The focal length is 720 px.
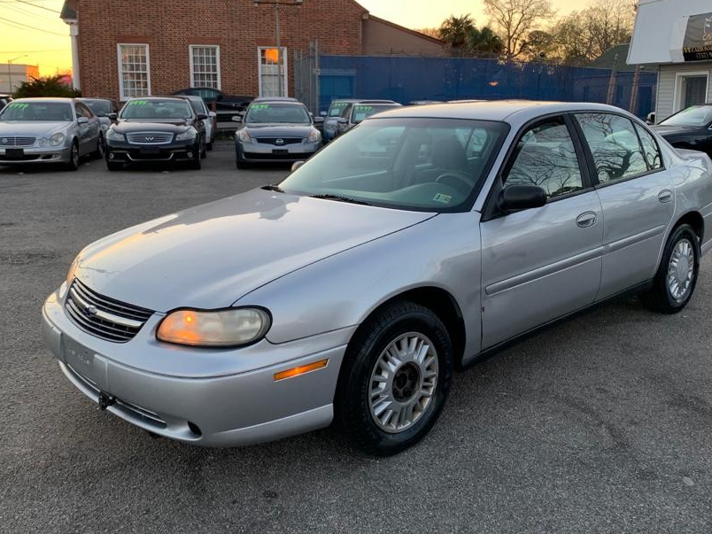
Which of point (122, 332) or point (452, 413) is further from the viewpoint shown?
point (452, 413)

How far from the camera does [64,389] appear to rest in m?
4.00

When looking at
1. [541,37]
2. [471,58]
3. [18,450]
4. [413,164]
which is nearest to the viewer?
[18,450]

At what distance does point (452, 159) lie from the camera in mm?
3941

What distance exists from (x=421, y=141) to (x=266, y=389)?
1.99m

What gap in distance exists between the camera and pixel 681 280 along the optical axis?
5139mm

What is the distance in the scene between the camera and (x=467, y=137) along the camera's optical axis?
399cm

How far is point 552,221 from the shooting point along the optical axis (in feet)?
12.6

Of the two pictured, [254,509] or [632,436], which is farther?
[632,436]

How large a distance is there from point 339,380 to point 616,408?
1.61 m

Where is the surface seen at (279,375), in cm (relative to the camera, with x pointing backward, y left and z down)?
(-277, 29, 42)

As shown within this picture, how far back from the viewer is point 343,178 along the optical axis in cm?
426

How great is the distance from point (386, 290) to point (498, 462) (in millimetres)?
927

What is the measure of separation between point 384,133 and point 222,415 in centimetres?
228

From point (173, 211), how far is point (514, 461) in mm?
7605

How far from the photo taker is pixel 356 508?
2.84m

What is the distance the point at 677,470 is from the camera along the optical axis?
10.0ft

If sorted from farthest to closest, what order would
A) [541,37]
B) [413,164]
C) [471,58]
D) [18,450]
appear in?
[541,37]
[471,58]
[413,164]
[18,450]

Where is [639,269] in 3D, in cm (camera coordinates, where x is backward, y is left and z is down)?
(-462, -186, 2)

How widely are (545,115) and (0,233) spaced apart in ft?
22.3

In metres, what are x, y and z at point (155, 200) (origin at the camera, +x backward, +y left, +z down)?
(-11.04, 3.05, -1.01)

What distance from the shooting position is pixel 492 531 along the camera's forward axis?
2.67 meters

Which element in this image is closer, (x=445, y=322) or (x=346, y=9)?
(x=445, y=322)
